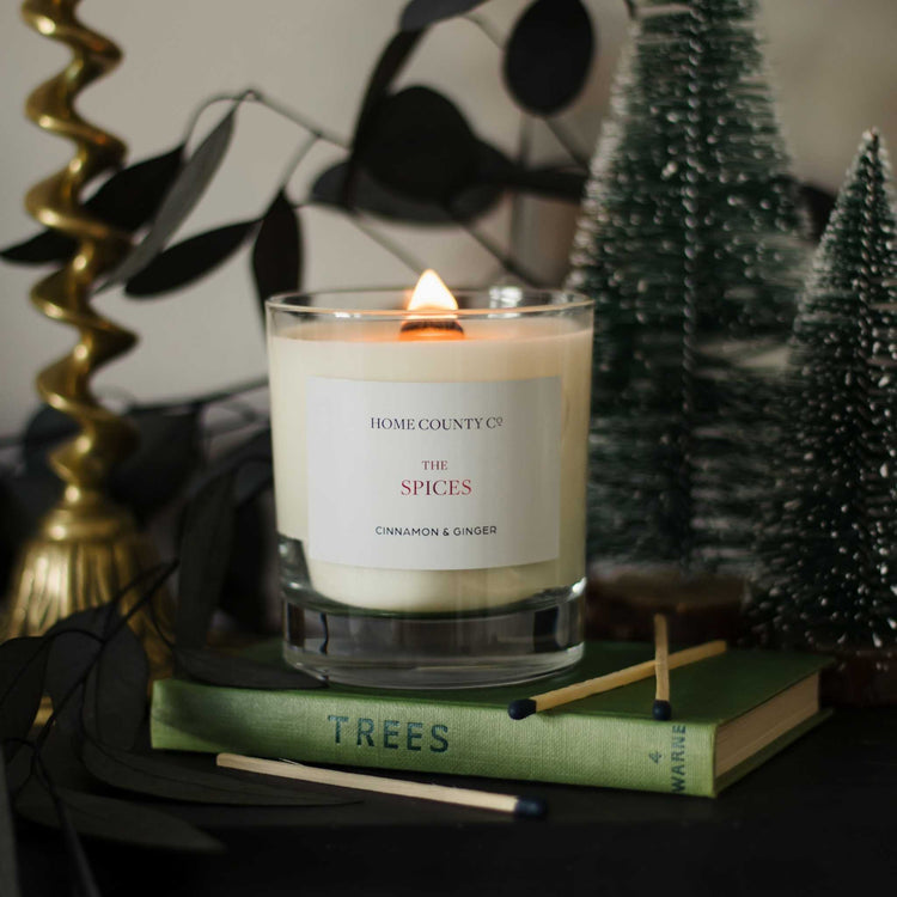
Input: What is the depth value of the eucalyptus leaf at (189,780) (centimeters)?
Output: 42.8 cm.
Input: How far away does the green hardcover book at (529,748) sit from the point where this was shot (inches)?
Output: 17.2 in.
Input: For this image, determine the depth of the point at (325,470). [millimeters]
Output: 458 mm.
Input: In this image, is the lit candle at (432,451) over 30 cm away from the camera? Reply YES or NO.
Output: YES.
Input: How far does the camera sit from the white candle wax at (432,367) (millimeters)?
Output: 446 mm.
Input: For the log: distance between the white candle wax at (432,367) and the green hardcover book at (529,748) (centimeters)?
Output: 9.7 cm.
